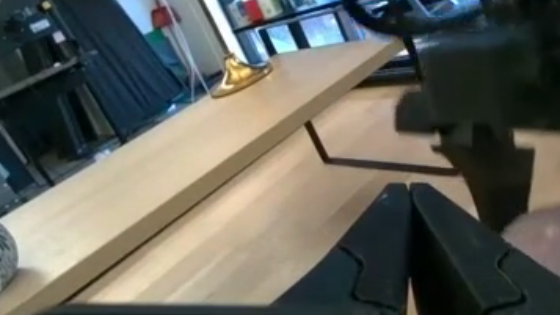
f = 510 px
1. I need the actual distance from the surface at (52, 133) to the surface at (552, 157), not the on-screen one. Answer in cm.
363.0 cm
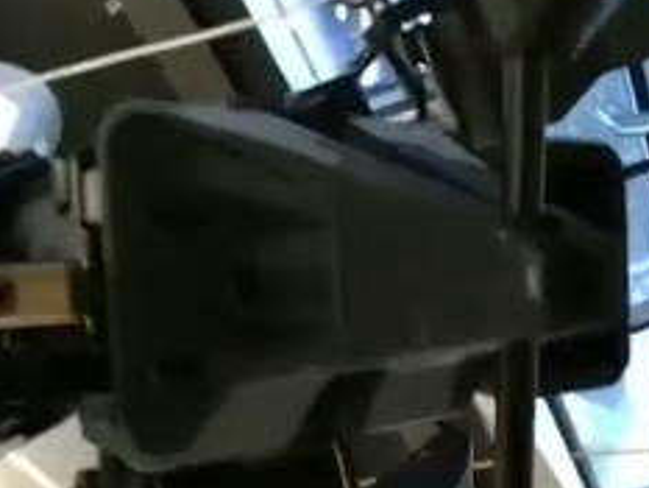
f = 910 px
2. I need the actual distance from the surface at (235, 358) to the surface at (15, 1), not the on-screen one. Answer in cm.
347.8 cm
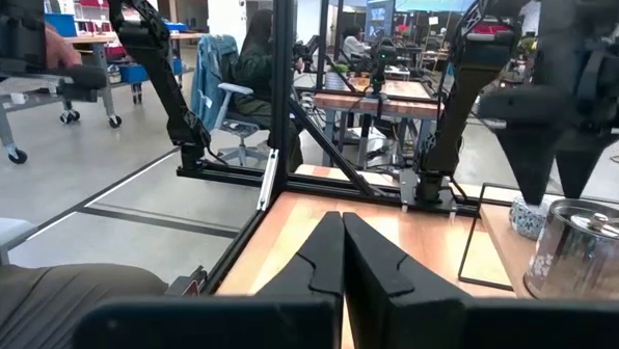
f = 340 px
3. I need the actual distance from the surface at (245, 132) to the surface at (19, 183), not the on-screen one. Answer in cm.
184.2 cm
